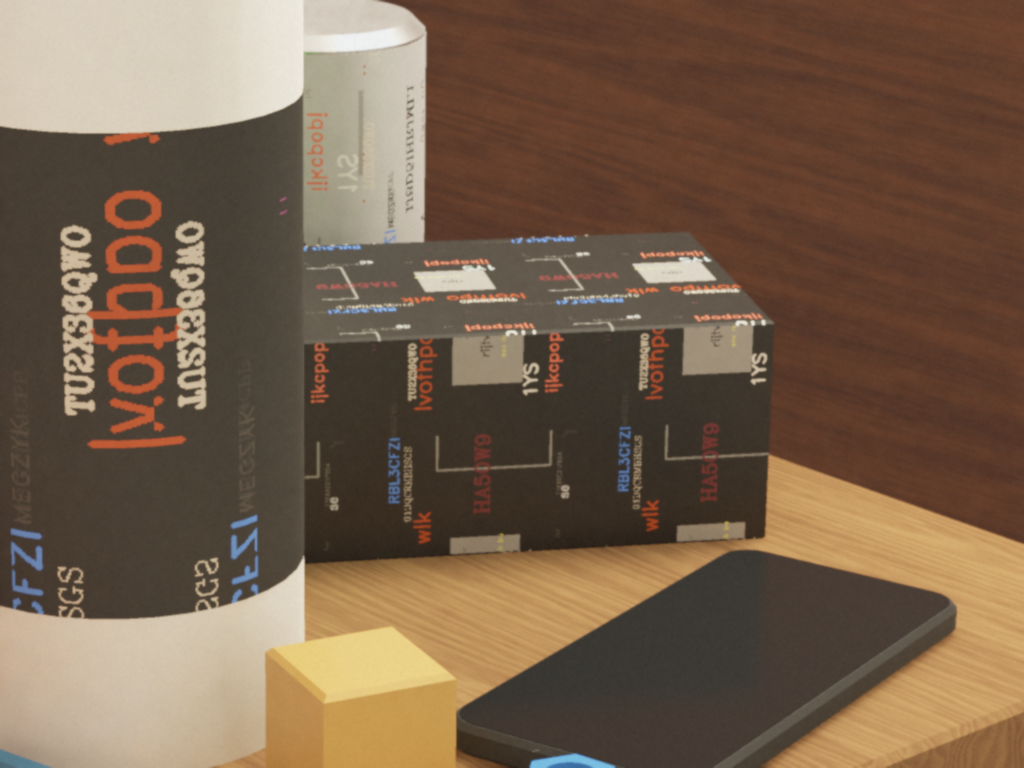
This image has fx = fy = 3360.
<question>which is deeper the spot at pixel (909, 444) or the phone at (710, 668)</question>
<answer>spot at pixel (909, 444)</answer>
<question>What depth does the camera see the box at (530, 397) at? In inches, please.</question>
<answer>36.1</answer>
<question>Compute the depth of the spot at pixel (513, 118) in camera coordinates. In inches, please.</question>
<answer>60.2</answer>
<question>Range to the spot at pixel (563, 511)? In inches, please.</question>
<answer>36.6</answer>
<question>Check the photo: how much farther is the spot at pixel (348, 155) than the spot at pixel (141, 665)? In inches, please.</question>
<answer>8.9</answer>
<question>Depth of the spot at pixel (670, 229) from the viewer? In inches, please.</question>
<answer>57.7</answer>
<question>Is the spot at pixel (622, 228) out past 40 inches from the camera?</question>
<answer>Yes.</answer>
